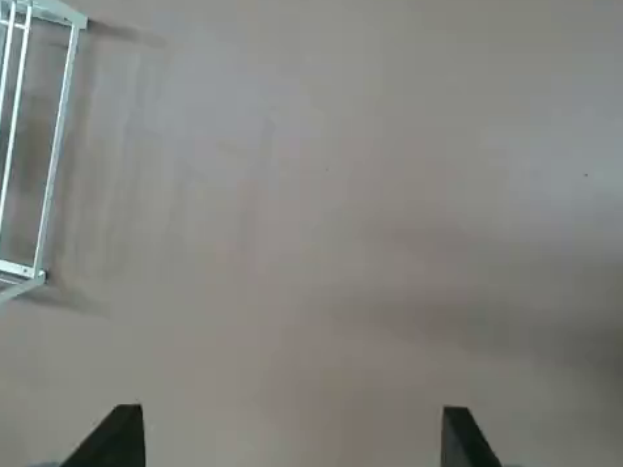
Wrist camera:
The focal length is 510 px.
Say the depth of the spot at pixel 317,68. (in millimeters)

574 millimeters.

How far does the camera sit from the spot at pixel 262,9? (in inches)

22.4 inches.

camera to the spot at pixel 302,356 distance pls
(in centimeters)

62.0 centimeters.

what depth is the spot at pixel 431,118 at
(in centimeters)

57.6 centimeters.

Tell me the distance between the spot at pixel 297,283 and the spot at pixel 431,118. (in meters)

0.245 meters.

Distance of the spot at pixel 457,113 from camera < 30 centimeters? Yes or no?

No.

